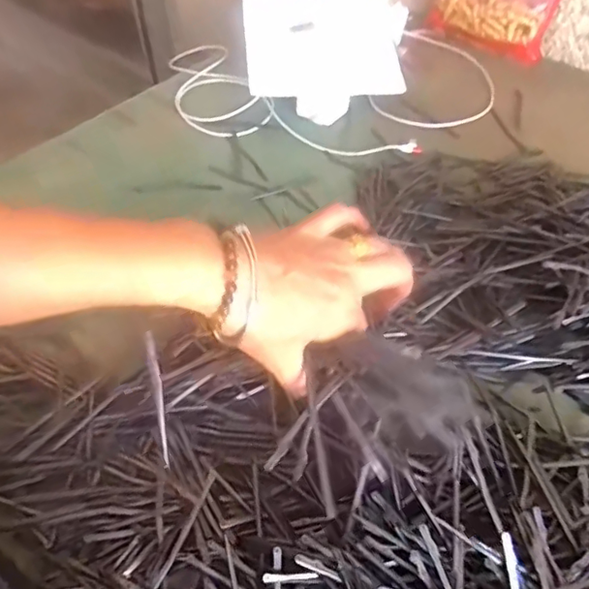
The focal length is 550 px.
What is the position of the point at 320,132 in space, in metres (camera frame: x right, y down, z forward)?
(0.033, -0.208, 0.703)

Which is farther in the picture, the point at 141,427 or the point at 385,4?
the point at 385,4

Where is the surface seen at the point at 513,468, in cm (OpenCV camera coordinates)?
(15.7, 12.5, 39.3)

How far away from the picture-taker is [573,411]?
44.4 cm

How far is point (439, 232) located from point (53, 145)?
0.463 meters

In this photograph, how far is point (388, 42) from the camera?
72.4cm

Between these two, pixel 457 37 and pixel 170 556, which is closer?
pixel 170 556

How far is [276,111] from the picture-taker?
703 mm

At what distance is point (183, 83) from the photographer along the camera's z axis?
0.748 meters

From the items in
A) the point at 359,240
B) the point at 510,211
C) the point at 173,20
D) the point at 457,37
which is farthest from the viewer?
the point at 173,20

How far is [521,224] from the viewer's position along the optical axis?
21.20 inches

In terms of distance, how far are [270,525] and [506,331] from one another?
25.3 centimetres

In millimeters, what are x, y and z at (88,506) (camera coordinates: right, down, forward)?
(-141, 145, 375)

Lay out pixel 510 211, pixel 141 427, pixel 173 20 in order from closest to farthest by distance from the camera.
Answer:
pixel 141 427
pixel 510 211
pixel 173 20

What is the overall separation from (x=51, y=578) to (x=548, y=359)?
40.3 centimetres

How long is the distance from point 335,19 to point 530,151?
1.009ft

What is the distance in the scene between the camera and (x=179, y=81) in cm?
75.6

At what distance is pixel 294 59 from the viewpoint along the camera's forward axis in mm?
708

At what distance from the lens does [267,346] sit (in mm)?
303

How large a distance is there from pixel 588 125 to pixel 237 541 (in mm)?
650

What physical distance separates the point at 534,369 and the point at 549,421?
4.9 centimetres

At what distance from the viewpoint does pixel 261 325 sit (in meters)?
0.290

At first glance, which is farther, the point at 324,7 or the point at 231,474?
the point at 324,7
